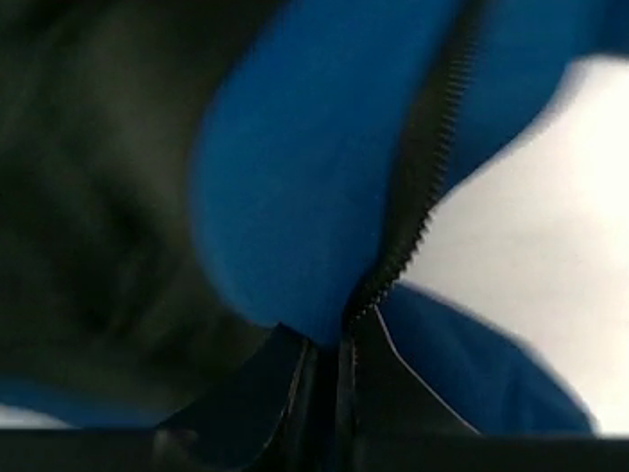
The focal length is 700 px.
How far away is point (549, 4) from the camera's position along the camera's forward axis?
0.336m

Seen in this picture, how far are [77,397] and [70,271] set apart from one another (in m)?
0.073

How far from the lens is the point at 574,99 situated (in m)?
0.378

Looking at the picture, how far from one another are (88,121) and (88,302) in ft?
0.348

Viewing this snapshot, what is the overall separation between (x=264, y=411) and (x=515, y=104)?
0.317m

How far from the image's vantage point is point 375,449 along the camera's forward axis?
0.034m

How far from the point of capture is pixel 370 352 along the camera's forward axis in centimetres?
10.6

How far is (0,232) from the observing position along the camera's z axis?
403mm

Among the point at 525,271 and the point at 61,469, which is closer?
the point at 61,469

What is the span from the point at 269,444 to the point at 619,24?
35.1 centimetres

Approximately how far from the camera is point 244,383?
95mm

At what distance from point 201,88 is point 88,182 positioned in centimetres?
9.0

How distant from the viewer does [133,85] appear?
35.5 centimetres

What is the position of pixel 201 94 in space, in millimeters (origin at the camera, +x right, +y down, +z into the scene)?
(-54, -69, 345)

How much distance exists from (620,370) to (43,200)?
35.0 cm

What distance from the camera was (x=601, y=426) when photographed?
42.1cm

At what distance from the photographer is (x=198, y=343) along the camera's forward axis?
0.406 meters

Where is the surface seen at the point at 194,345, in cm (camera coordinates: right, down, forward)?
(-6.8, 6.2, 40.6)

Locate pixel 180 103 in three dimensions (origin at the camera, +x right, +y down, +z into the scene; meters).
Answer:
(-0.065, -0.065, 0.349)

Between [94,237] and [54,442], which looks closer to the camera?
[54,442]
